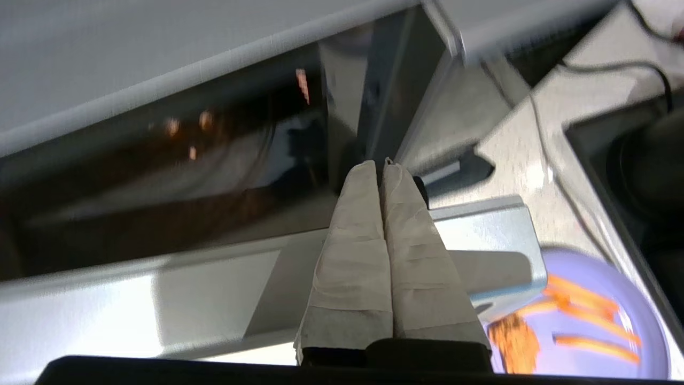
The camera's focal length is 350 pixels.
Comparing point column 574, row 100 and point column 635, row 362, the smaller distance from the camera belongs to point column 635, row 362.
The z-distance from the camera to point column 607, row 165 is 38.4 cm.
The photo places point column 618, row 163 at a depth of 38.5 cm.
